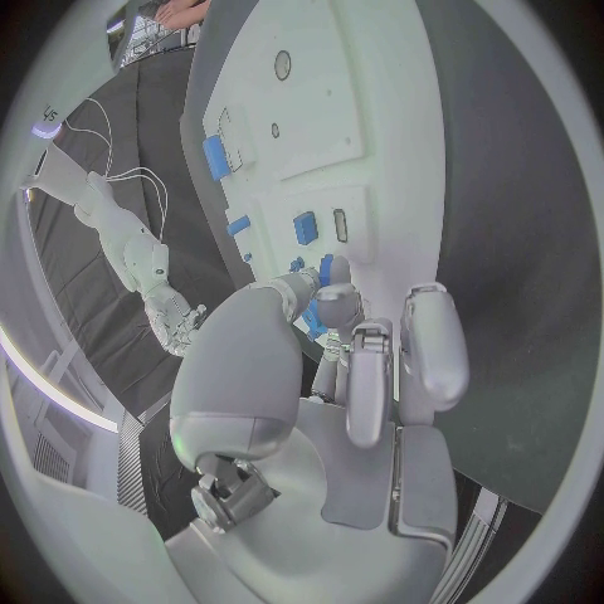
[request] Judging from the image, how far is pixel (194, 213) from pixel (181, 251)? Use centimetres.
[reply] 21.8 centimetres
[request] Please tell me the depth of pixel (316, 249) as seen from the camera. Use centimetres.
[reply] 17.6 centimetres
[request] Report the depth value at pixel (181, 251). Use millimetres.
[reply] 931 millimetres
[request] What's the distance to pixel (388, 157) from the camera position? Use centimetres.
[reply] 8.5 centimetres
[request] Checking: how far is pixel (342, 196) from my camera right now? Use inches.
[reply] 4.7 inches
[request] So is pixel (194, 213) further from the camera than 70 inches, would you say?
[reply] nope
